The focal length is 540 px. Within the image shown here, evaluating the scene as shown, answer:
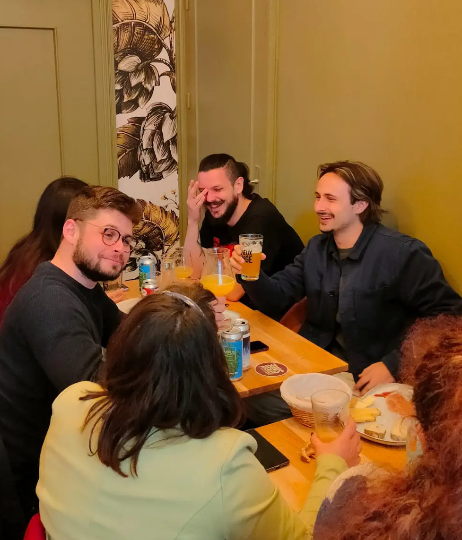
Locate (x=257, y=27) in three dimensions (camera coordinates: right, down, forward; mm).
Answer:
(153, -1403, 3104)

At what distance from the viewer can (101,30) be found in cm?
360

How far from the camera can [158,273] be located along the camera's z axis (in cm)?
258

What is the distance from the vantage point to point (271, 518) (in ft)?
3.14

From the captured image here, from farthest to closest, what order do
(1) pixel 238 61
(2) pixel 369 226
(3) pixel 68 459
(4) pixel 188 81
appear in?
(4) pixel 188 81
(1) pixel 238 61
(2) pixel 369 226
(3) pixel 68 459

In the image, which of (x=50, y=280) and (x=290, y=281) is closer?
(x=50, y=280)

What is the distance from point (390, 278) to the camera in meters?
2.11

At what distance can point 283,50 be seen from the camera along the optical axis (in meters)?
2.96

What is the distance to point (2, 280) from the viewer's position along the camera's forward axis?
6.59 feet

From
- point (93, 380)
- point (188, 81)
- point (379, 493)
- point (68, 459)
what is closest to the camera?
point (379, 493)

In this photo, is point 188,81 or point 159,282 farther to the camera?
point 188,81

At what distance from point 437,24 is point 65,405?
74.8 inches

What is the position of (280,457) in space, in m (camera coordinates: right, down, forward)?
(0.12, 0.44, 1.26)

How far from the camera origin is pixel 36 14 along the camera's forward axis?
344 centimetres

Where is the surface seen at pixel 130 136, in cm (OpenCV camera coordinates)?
(-73, -96, 387)

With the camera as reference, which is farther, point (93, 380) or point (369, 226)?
point (369, 226)

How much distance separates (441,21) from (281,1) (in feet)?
3.77

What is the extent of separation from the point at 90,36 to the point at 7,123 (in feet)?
2.63

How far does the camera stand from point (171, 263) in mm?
2153

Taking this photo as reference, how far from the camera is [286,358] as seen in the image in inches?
69.6

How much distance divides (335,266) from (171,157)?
7.11ft

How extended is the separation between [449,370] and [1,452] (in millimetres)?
995

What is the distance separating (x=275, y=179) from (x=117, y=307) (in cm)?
159
